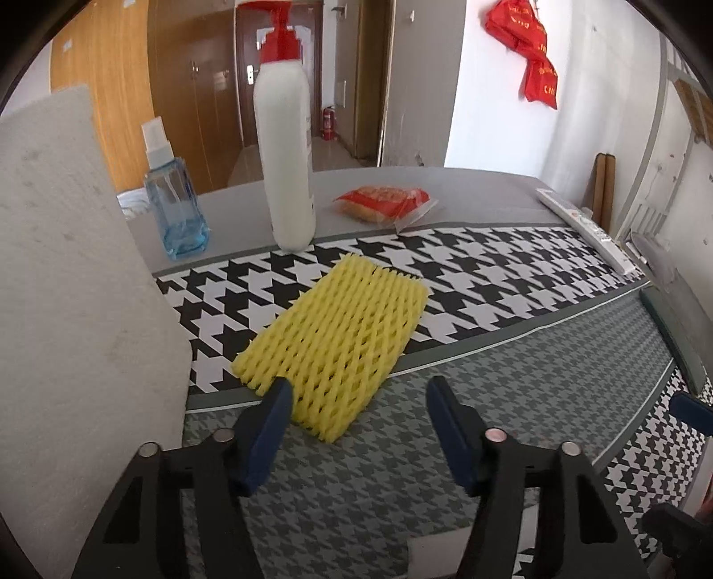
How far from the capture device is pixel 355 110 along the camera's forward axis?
208.1 cm

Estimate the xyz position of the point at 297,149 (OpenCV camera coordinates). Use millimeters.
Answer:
(-40, -105, 155)

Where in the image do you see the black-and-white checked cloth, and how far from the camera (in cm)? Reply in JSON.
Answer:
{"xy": [490, 275], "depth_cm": 20.4}

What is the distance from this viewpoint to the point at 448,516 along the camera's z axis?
0.314 ft

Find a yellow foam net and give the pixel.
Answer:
(338, 338)

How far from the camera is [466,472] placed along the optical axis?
6.6 centimetres

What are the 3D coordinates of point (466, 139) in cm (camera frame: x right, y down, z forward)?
(50.6, -80.1, 103.0)

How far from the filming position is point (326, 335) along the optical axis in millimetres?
147

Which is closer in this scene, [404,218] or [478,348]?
[478,348]

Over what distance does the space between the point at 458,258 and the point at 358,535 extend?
0.208 meters

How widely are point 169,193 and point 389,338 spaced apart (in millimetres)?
202

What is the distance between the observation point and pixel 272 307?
175 millimetres

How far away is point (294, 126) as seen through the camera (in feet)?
0.467

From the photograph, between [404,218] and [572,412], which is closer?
[572,412]

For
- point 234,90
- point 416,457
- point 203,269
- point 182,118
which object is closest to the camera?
point 416,457

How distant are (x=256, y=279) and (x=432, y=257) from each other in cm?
14.0

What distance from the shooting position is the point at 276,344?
0.141 meters

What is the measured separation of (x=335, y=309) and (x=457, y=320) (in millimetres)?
80

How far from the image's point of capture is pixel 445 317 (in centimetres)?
17.4
